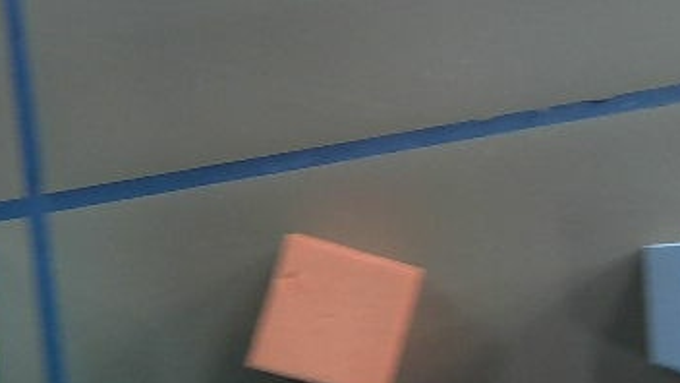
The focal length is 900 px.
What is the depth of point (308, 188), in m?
0.465
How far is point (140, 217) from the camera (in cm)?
46.1
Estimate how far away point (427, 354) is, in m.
0.457
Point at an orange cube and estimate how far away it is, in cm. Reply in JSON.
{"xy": [339, 306], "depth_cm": 40.1}
